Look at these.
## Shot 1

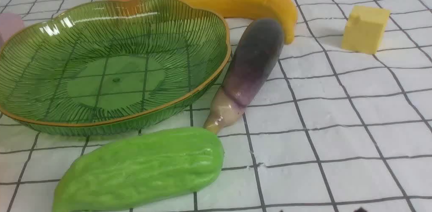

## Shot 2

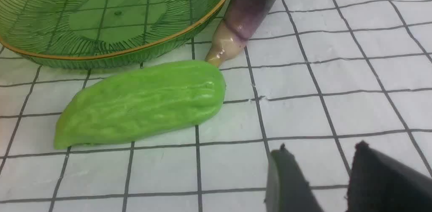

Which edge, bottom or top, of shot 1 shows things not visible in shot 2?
top
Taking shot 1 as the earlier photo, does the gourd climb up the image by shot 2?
yes
